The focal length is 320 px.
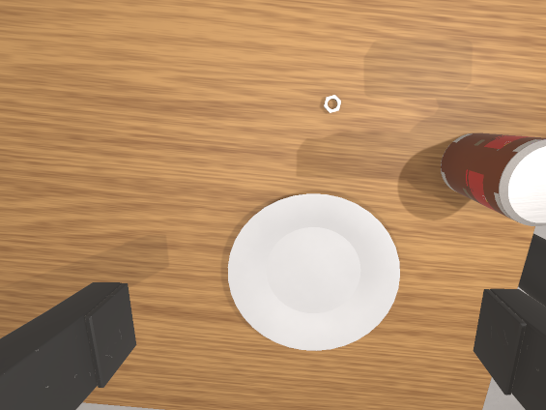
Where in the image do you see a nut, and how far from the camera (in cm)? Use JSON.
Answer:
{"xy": [337, 101], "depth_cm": 32.7}

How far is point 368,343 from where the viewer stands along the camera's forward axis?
1.327 ft

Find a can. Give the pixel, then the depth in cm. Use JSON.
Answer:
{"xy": [518, 175], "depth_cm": 21.8}

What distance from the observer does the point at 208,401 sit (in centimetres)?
45.5

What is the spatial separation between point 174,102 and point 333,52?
0.572 ft

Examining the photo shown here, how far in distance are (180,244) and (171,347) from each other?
0.15 metres

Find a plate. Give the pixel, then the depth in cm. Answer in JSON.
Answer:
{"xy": [313, 272], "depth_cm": 38.3}

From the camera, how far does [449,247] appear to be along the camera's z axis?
1.182 ft

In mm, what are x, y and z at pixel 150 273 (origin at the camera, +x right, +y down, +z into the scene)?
(-148, 83, 413)

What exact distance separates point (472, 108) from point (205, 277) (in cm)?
35.6

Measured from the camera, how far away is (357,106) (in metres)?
0.34

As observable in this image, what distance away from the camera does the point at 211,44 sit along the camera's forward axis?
1.107ft

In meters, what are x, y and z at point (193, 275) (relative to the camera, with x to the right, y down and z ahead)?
(-0.095, 0.086, 0.407)

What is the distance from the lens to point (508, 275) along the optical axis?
0.36m

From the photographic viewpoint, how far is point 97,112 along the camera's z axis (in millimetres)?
369

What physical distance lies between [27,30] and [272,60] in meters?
0.25

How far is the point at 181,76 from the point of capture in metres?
0.35
